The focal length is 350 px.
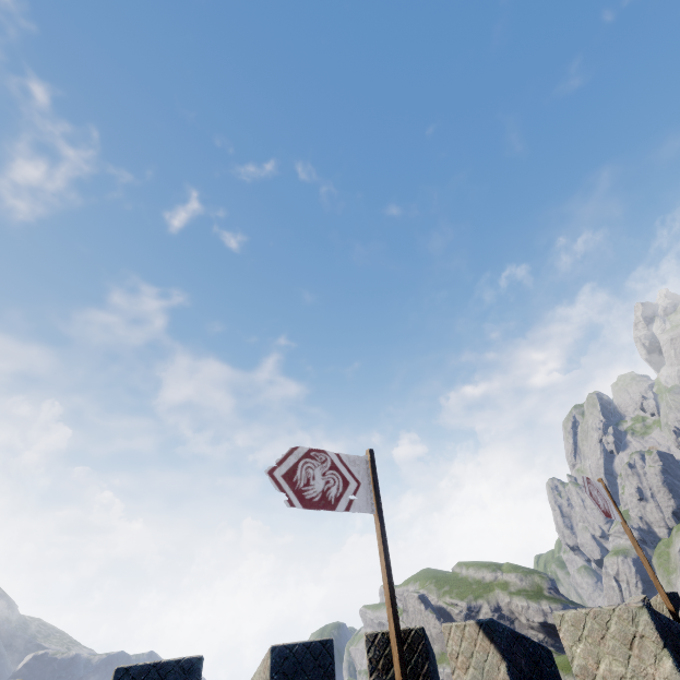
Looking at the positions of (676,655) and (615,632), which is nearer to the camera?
(676,655)

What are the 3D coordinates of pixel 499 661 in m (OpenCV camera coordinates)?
(2.58, 5.49, 5.44)

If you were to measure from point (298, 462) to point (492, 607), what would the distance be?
3892 inches

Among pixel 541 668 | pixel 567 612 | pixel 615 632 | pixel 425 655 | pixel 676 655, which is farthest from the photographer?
pixel 425 655

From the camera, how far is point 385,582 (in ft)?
24.3

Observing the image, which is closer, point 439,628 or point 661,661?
point 661,661

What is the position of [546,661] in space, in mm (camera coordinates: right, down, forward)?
(3499, 5748, 5694)

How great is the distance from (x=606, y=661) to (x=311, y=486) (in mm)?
5481

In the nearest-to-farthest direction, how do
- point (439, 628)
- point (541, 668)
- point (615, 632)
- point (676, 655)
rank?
point (676, 655), point (615, 632), point (541, 668), point (439, 628)

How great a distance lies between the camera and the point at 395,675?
649 centimetres

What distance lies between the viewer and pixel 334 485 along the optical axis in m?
8.24

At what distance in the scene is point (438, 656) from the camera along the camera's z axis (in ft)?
247

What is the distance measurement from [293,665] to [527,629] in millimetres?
98237

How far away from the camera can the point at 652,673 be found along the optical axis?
394 centimetres

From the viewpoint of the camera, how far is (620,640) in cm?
426

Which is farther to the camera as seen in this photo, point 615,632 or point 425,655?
point 425,655

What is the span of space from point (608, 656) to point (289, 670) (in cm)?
531

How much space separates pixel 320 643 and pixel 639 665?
211 inches

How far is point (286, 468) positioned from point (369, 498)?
230cm

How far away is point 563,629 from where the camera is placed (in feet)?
15.8

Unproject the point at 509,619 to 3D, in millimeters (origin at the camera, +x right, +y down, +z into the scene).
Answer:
(37349, 65418, 74529)

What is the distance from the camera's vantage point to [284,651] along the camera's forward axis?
6452 mm

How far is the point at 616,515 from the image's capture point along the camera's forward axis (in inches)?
502
